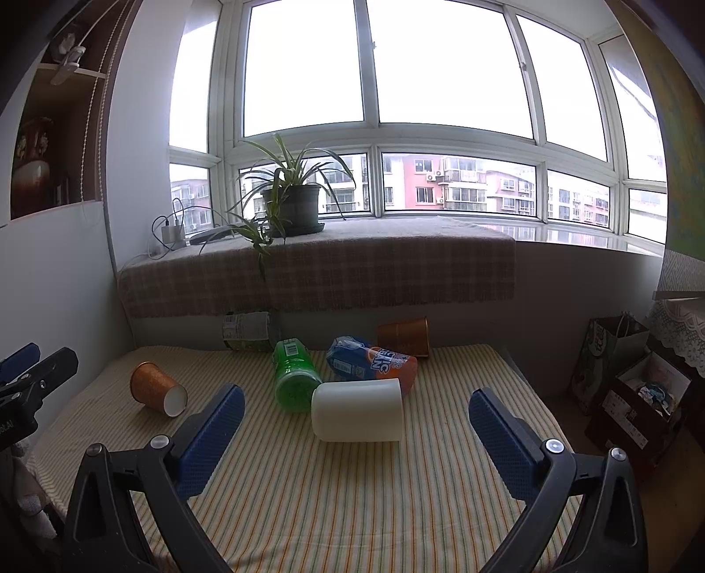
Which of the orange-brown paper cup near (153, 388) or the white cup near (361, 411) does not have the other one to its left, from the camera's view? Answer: The orange-brown paper cup.
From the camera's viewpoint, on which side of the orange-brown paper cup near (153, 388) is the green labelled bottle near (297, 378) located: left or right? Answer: Right.
